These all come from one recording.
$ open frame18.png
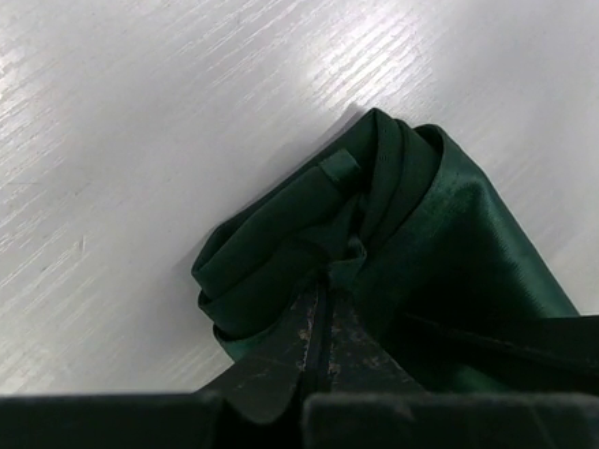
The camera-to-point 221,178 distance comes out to 14 centimeters.
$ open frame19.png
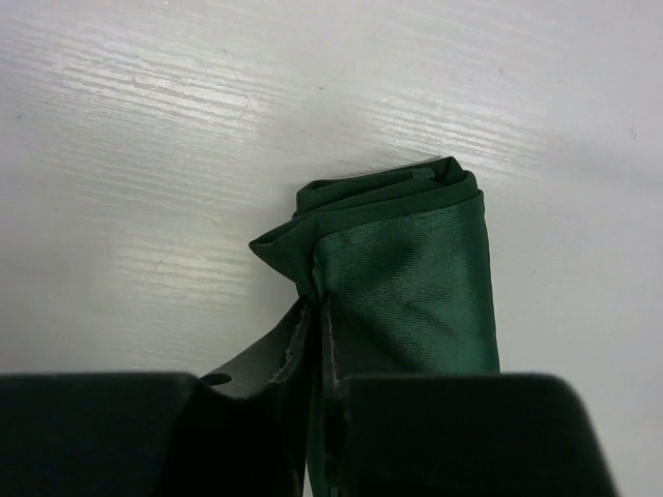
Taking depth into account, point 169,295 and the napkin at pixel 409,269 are 10 centimeters apart.
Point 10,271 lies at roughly 16 centimeters from the camera.
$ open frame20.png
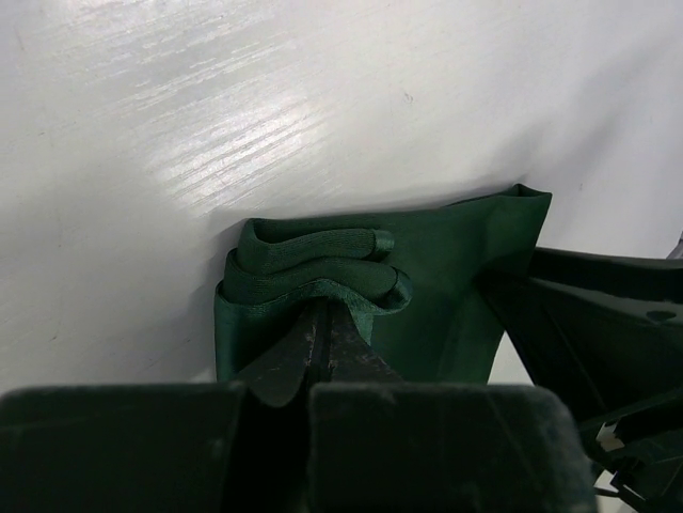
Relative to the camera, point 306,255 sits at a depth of 13 centimeters.
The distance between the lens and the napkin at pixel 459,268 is 20 centimeters.
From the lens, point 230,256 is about 12 centimeters away.
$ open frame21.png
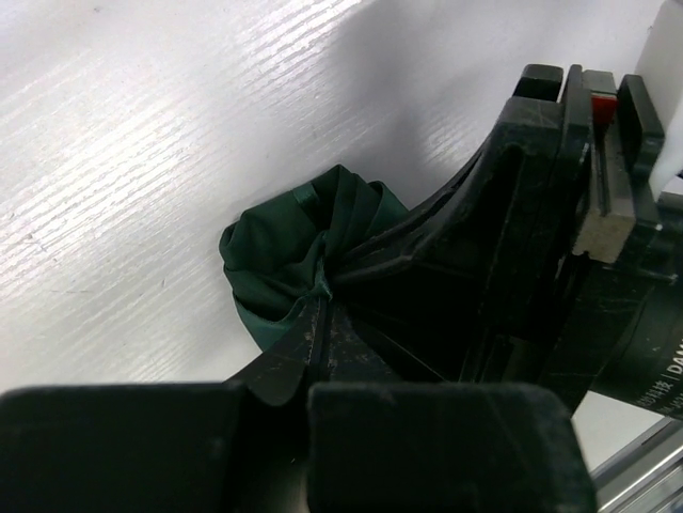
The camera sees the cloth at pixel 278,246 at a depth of 17 centimeters.
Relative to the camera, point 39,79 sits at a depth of 14 centimeters.
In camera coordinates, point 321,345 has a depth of 10 centimeters.
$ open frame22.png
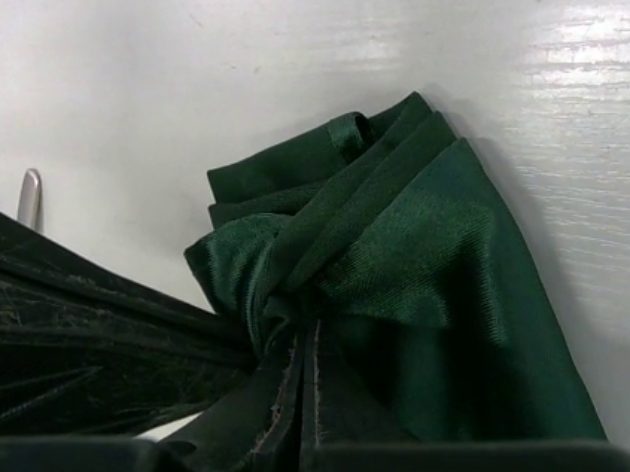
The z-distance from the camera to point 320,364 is 11 centimeters.
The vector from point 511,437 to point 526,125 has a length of 7 centimeters.
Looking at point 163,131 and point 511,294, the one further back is point 163,131.
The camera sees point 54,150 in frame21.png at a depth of 15 centimeters.
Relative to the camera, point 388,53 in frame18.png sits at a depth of 15 centimeters.
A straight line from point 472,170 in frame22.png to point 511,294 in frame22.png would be 3 centimeters long.
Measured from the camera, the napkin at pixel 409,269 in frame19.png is 14 centimeters away.
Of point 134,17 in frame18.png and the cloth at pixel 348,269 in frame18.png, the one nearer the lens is point 134,17 in frame18.png.
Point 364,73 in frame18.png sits 15 centimeters from the camera.
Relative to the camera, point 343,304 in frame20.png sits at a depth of 14 centimeters.
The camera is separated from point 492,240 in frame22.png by 13 centimeters.
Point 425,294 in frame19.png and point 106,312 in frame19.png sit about 13 centimeters from each other.
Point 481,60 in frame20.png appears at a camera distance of 16 centimeters.
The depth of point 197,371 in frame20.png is 13 centimeters.
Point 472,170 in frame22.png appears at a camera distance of 13 centimeters.
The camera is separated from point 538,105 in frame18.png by 17 centimeters.
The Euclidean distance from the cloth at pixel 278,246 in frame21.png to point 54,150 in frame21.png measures 9 centimeters.
